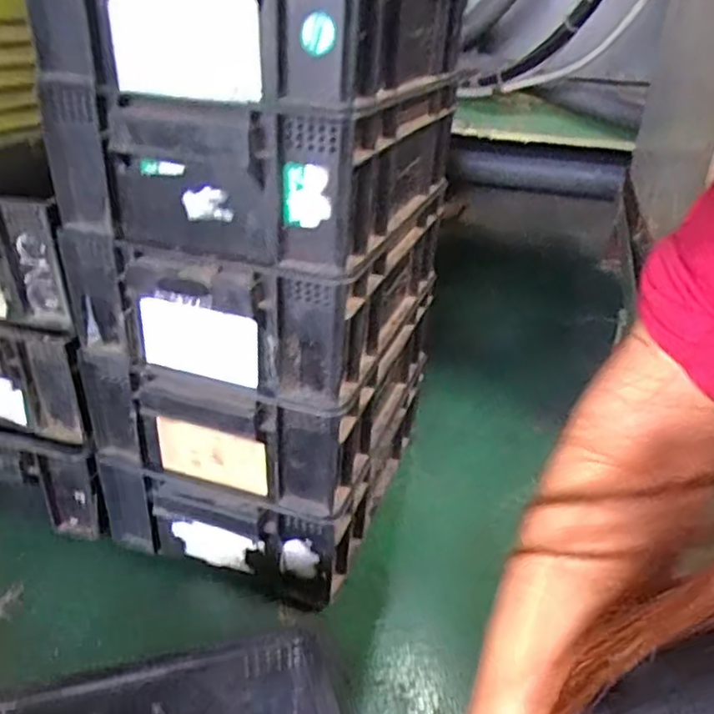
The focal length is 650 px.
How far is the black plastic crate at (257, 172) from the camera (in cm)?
56.2
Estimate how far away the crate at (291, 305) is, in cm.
61.2
